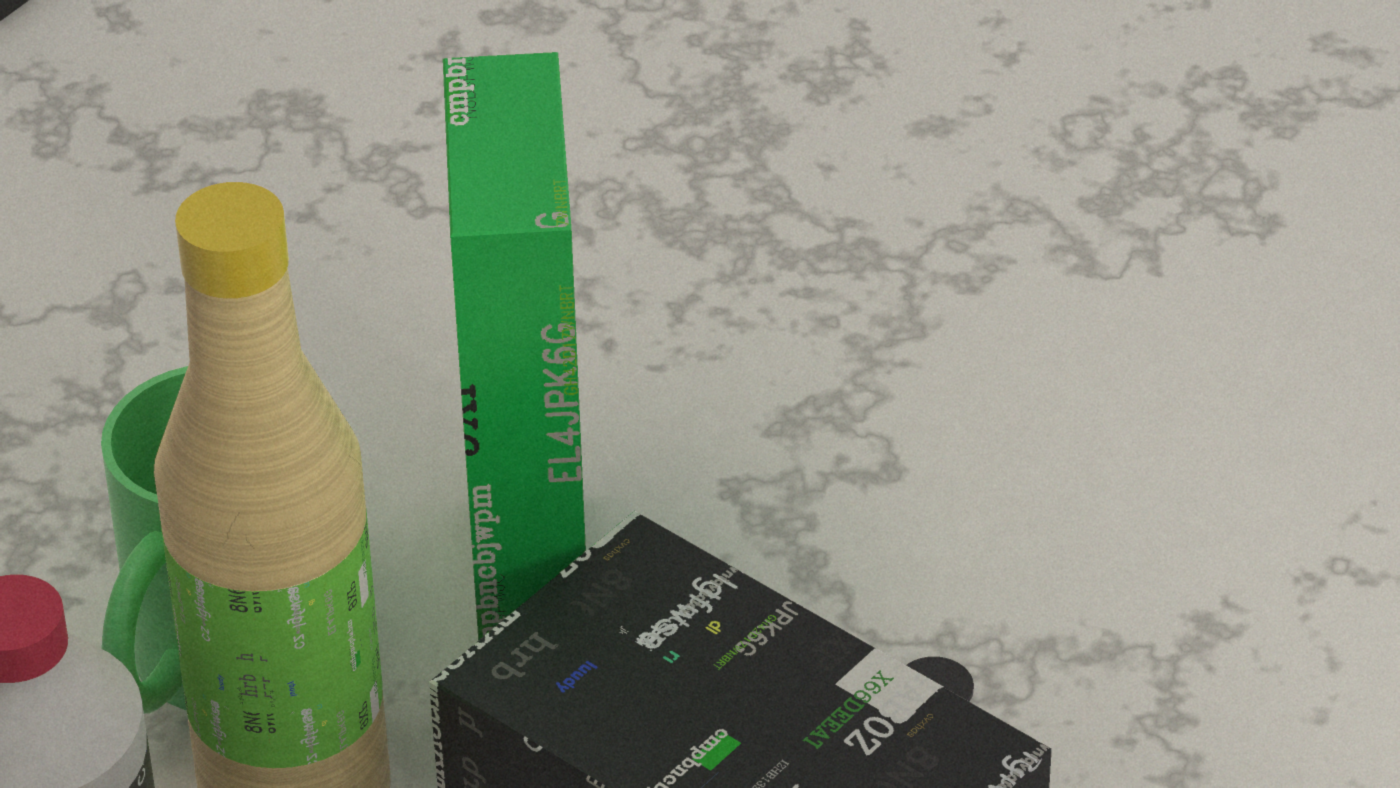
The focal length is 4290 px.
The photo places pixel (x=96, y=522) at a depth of 1.43 m.
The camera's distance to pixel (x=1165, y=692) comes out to 1.36 m.
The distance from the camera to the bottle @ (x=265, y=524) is 1.22 m.
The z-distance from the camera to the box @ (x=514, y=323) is 1.27 m.
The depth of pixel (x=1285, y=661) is 1.37 m.
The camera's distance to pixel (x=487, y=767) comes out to 1.30 m.
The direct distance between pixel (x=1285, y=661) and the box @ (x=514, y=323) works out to 0.28 m.
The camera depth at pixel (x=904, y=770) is 1.26 m.
